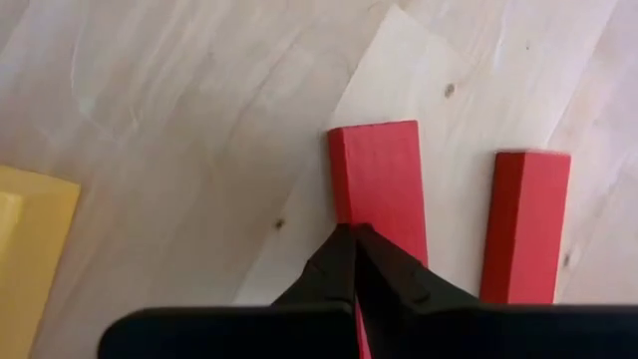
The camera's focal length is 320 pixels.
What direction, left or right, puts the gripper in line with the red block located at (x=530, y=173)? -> Right.
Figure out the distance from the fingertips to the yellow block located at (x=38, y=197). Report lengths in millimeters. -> About 83mm.
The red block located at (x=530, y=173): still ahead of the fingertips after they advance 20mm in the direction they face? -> No.
